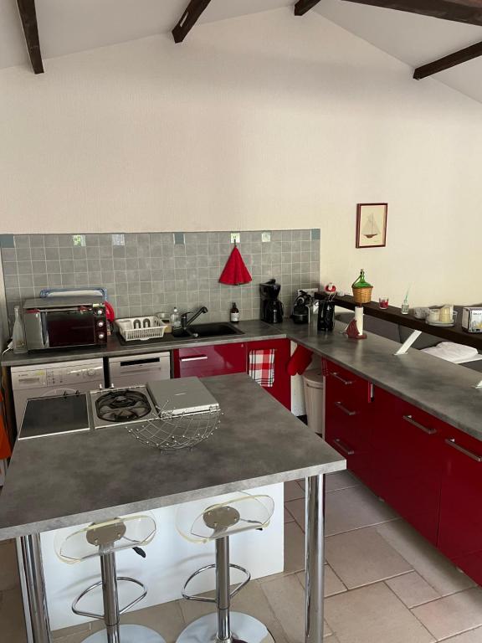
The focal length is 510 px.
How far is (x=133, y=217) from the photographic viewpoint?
12.8ft

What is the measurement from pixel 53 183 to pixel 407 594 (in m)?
3.35

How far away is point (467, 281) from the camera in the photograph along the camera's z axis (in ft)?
16.3

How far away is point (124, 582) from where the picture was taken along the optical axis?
2.29 metres

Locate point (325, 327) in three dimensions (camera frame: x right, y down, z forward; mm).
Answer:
(647, 48, 3959)

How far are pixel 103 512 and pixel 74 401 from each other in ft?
2.96

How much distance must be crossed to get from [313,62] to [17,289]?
9.51ft

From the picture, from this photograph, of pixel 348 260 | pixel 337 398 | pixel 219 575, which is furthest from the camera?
pixel 348 260

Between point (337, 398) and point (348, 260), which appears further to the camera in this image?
point (348, 260)

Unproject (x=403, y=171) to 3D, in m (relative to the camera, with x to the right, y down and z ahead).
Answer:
(1.43, -1.32, 4.54)

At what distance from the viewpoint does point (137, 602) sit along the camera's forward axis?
7.01 feet

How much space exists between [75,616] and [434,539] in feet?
5.72

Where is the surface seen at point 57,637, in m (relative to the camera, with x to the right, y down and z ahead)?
(-0.80, 1.37, 2.24)

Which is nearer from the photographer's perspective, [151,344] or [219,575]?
[219,575]

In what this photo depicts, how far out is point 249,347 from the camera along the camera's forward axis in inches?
151

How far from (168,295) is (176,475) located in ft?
8.31

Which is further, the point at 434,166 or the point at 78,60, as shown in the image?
the point at 434,166

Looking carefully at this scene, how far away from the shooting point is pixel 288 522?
9.93 feet

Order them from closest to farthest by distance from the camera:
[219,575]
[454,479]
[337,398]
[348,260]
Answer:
1. [219,575]
2. [454,479]
3. [337,398]
4. [348,260]

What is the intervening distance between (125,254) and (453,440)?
8.68ft

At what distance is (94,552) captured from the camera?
1.67 metres

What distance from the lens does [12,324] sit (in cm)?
371

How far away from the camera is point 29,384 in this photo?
10.9 feet
